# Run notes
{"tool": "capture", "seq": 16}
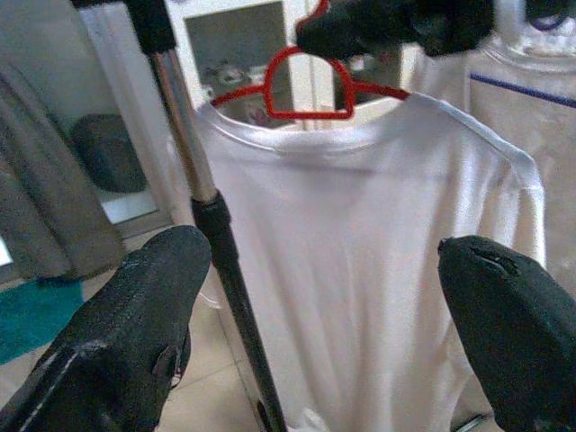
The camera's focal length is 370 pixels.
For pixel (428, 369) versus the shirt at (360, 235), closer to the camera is the shirt at (360, 235).
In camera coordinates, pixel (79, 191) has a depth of 110.7 cm.
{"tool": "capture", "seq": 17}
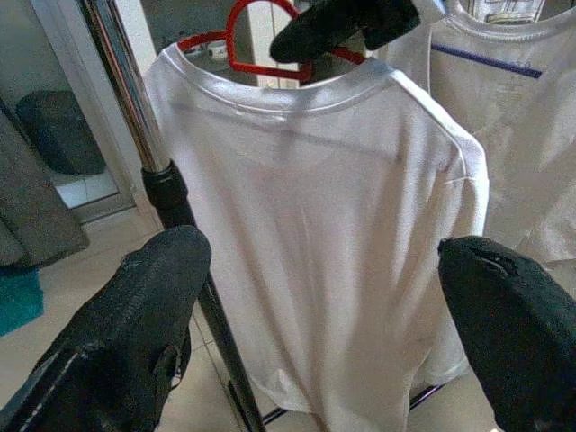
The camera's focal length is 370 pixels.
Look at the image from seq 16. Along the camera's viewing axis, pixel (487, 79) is 47.9 cm out.
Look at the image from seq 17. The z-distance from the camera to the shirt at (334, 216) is 37.6 cm.
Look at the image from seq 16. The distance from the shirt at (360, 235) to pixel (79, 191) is 101.6 cm.
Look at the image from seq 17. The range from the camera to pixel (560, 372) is 6.3 cm.
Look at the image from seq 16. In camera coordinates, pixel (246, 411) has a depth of 90.4 cm.
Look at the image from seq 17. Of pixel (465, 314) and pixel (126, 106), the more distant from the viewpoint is pixel (126, 106).
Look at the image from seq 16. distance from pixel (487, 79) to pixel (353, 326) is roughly 36.8 cm
